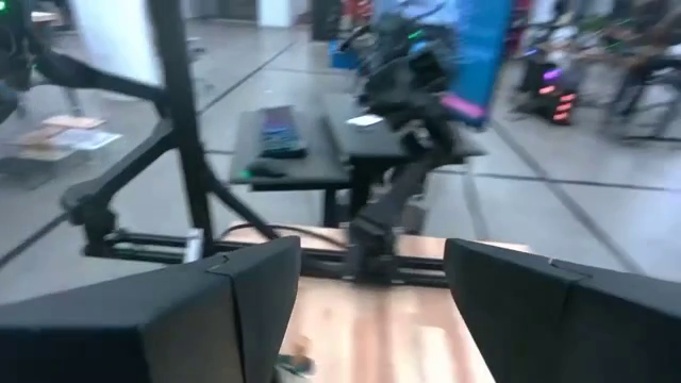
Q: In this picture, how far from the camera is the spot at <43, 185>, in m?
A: around 2.48 meters
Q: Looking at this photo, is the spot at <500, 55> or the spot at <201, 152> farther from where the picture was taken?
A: the spot at <500, 55>
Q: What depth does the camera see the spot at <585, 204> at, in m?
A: around 3.01 meters
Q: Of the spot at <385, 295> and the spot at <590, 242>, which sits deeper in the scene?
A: the spot at <590, 242>
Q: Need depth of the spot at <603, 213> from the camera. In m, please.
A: around 2.90 meters
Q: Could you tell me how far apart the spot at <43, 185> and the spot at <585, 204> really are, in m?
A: around 4.33 meters
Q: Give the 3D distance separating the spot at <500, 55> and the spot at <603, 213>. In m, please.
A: around 2.86 meters
